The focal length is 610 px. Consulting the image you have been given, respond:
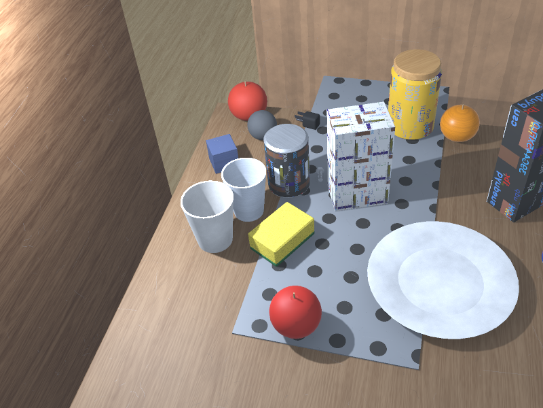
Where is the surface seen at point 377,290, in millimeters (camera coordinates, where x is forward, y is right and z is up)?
(889, 154, -126)

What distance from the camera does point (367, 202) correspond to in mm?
1021

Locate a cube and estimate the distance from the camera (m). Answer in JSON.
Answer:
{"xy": [221, 151], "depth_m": 1.088}

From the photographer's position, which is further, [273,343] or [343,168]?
[343,168]

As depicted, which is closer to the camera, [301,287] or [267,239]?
[301,287]

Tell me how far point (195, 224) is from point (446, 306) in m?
0.390

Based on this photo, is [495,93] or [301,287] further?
[495,93]

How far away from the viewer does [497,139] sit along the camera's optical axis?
3.706 ft

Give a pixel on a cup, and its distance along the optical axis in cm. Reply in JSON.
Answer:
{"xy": [208, 205], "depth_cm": 99.0}

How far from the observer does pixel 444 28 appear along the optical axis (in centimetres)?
140.3

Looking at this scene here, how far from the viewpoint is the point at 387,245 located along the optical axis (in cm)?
94.9

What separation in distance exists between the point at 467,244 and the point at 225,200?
385 millimetres

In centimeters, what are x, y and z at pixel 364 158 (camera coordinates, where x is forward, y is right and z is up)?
(94.9, 14.6, 7.1)

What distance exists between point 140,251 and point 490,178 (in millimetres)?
774

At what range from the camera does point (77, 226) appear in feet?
3.630

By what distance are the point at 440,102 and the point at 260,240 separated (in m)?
0.516

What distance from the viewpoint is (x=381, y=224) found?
99.8 centimetres

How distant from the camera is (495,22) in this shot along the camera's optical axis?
1.365 m

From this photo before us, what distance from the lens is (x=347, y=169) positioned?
96.2cm

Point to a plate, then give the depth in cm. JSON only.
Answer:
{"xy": [442, 280], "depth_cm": 90.6}
